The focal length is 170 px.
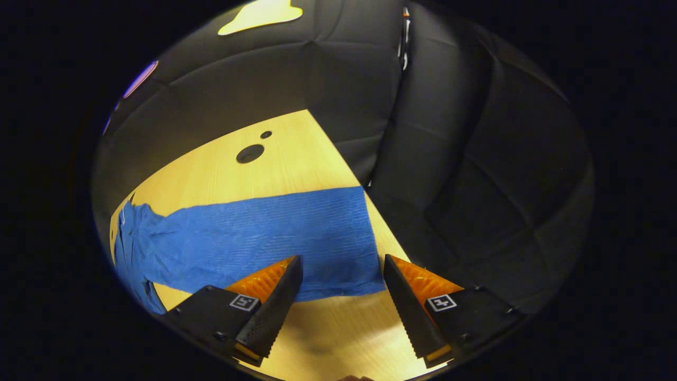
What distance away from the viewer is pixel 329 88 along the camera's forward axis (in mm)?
332

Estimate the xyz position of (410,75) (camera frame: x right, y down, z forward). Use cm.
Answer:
(18.5, -35.5, 30.5)

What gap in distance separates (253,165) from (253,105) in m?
0.199

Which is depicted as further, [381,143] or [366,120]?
[381,143]

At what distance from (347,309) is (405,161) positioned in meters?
0.519

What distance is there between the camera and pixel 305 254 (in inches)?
5.86

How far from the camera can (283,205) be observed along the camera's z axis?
0.184 metres

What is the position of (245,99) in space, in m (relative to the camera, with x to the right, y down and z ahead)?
(-0.213, -0.245, 0.277)

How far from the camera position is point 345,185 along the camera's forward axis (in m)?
0.205

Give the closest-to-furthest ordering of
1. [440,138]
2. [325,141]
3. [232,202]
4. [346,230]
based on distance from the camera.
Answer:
[346,230], [232,202], [325,141], [440,138]

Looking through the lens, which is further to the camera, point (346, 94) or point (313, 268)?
point (346, 94)

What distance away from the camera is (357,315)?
11.4 cm

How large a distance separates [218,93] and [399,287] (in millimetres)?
464

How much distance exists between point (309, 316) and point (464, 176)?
0.553 metres

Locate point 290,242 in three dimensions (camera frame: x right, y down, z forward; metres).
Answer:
(-0.050, 0.053, 0.158)

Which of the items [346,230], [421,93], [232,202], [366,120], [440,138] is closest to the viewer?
[346,230]

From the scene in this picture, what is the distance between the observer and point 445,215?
551 mm

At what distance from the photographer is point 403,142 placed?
483mm

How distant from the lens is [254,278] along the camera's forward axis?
0.093 metres

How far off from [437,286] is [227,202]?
0.248 metres

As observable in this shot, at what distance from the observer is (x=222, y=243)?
6.13 inches

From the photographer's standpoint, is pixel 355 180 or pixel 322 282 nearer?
pixel 322 282

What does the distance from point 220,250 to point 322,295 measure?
0.423 ft
